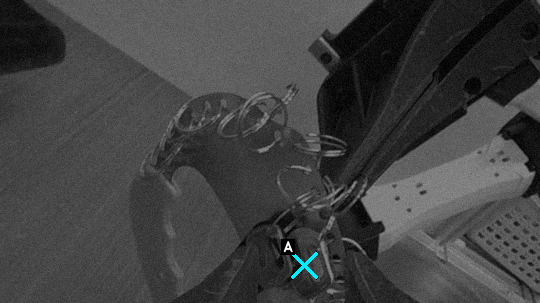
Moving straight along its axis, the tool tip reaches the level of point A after 1.2 centimetres.
